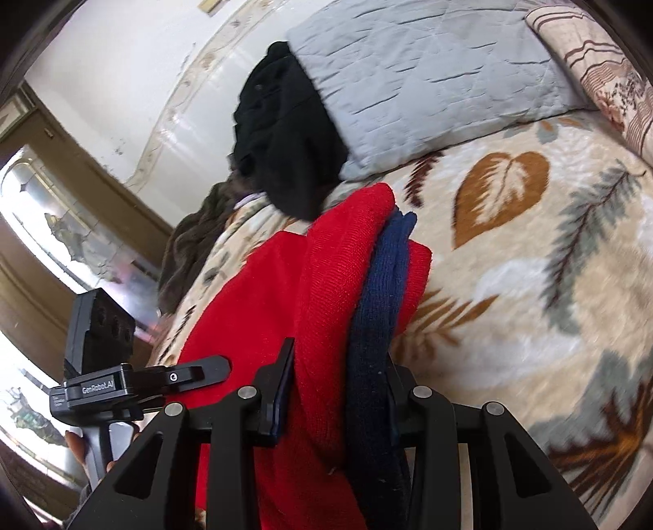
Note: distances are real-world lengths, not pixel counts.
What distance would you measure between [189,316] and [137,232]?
0.759m

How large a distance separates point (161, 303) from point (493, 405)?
0.911 metres

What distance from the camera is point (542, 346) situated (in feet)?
0.386

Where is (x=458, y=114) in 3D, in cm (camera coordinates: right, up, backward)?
(17.8, 22.7, -26.0)

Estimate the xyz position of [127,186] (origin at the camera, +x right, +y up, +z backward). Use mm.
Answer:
(-1054, 475, -912)

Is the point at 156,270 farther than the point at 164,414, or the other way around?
the point at 156,270

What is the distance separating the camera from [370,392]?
88 mm

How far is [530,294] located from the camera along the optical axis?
144mm

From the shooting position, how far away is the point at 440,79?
24.3 cm

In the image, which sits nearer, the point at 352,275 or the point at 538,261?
the point at 352,275

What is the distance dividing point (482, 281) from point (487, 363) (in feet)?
0.230

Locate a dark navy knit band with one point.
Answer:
(380, 318)

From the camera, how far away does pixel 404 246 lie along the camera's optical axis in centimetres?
11.9

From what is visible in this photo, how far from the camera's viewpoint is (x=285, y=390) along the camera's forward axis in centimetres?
8.7

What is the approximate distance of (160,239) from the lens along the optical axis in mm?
1048

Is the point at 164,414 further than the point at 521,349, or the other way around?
the point at 521,349

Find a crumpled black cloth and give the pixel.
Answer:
[286,139]

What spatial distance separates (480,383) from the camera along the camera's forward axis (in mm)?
138

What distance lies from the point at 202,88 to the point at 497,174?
922 mm
